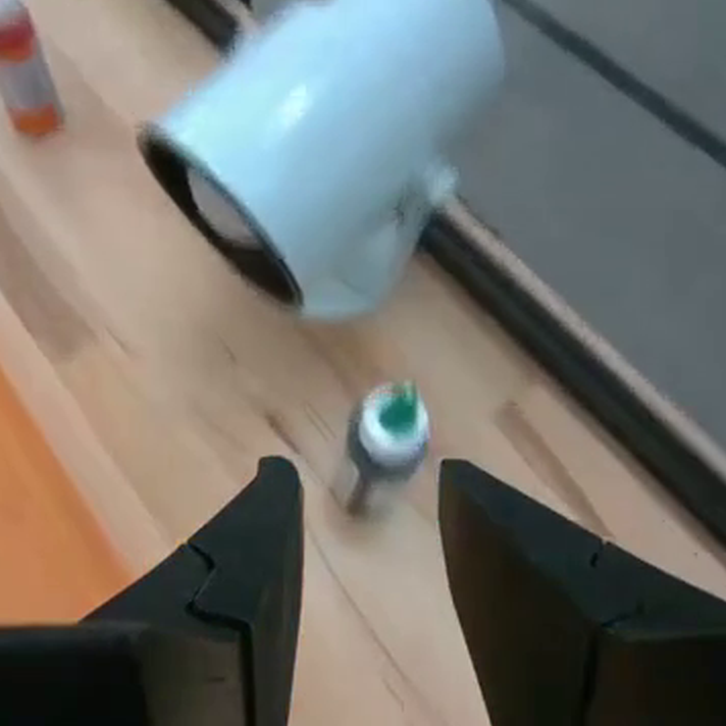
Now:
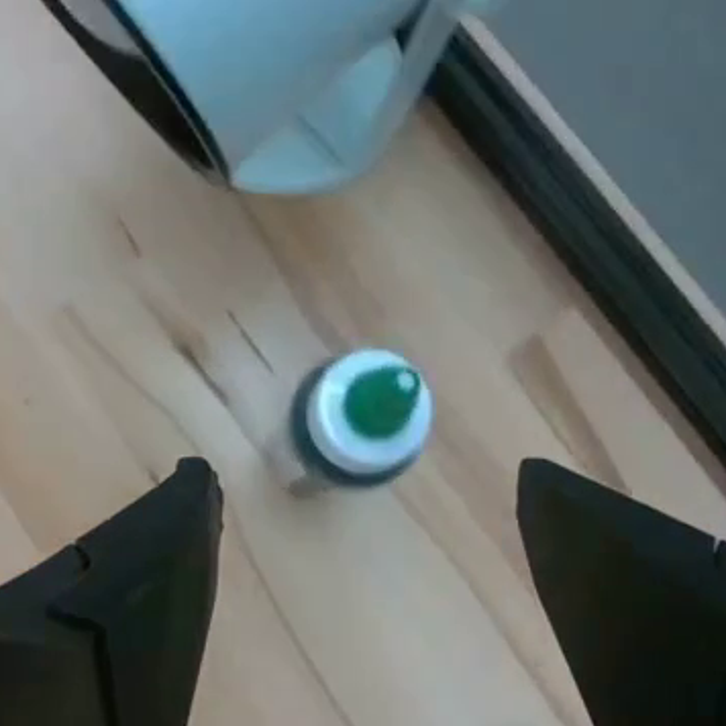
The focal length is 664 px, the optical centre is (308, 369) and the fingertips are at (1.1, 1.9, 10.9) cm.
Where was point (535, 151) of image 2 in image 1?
[494, 281]
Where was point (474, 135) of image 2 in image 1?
[456, 273]
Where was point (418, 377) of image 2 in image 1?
[417, 397]
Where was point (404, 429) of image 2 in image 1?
[413, 428]
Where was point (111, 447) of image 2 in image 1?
[226, 488]
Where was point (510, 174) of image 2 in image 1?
[482, 296]
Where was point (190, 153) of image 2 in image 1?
[272, 294]
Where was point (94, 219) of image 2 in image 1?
[204, 340]
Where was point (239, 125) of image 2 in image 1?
[306, 276]
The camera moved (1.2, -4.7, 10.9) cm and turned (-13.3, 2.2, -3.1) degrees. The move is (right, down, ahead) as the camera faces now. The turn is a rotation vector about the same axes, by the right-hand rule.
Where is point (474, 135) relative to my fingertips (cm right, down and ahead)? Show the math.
Match in image 1: (456, 273)
Lens distortion: small
With the camera's turn undone = (456, 273) rotated by (13.3, -2.2, 3.1) degrees = (447, 117)
Parallax in x = 447 − 474 = -27 px
Pixels from centre = 447 − 308 = 139 px
Depth = (focal length × move right − pixels from centre × move ahead) ÷ parallax = (664 × 1.2 − 139 × 10.9) ÷ (-27) = (796.8 − 1515.1) ÷ (-27) = -718.3 ÷ (-27) = 26.6 cm
Right of the camera = (x − centre x) × depth ÷ focal length = (474 − 308) × 26.6 ÷ 664 = 6.7 cm
Down from the camera = (y − centre y) × depth ÷ focal length = (135 − 369) × 26.6 ÷ 664 = -9.4 cm
Offset = (right, down, depth) − fingertips = (6.7, -9.4, 26.6) − (1.1, 1.9, 10.9) = (5.6, -11.3, 15.7) cm
Between the fingers? no
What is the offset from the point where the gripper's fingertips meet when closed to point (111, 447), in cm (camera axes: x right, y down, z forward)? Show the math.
Match in image 1: (226, 488)
Lens distortion: small
With the camera's turn undone = (226, 488) rotated by (13.3, -2.2, 3.1) degrees = (199, 328)
Parallax in y = 328 − 447 = -119 px
Pixels from centre = 328 − 369 = -41 px
Depth = (focal length × move down − pixels from centre × move ahead) ÷ parallax = (664 × (-4.7) − (-41) × 10.9) ÷ (-119) = (-3120.8 − (-446.9)) ÷ (-119) = -2673.9 ÷ (-119) = 22.5 cm
Right of the camera = (x − centre x) × depth ÷ focal length = (111 − 308) × 22.5 ÷ 664 = -6.7 cm
Down from the camera = (y − centre y) × depth ÷ focal length = (447 − 369) × 22.5 ÷ 664 = 2.6 cm
Offset = (right, down, depth) − fingertips = (-6.7, 2.6, 22.5) − (1.1, 1.9, 10.9) = (-7.8, 0.7, 11.6) cm
Between the fingers? no
